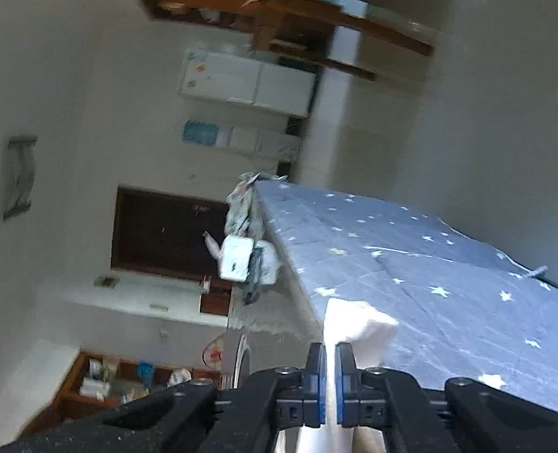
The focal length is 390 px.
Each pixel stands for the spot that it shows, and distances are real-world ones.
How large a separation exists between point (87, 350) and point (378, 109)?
151.94 inches

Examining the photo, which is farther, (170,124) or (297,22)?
(170,124)

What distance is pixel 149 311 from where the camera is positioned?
12.966ft

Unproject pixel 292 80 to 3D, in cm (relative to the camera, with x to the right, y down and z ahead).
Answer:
(11.0, -155.3, 392.7)

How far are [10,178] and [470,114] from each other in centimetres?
340.9

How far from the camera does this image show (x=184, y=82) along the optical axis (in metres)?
3.808

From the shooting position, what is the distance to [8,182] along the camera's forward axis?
276.0 cm

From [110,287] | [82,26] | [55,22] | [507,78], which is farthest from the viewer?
[110,287]

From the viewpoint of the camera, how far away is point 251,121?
4376mm

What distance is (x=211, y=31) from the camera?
412.5 cm

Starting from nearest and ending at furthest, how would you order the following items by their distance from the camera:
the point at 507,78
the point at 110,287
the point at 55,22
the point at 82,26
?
the point at 507,78
the point at 55,22
the point at 82,26
the point at 110,287

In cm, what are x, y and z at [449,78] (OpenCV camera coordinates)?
(65.3, -60.1, 134.9)

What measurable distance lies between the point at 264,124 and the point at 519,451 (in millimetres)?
4510

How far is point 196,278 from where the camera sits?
4.829m

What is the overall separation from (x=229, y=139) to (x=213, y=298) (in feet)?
5.994

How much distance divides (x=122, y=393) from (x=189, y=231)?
211.9 cm

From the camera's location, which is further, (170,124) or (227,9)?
(170,124)

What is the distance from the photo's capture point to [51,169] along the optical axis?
3.617m

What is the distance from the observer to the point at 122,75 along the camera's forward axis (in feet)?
13.507

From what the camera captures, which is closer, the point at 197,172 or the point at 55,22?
the point at 55,22

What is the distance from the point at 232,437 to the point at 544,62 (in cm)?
118.3

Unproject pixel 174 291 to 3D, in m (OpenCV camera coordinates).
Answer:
(-1.264, 0.761, 4.520)

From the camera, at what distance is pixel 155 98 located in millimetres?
4237
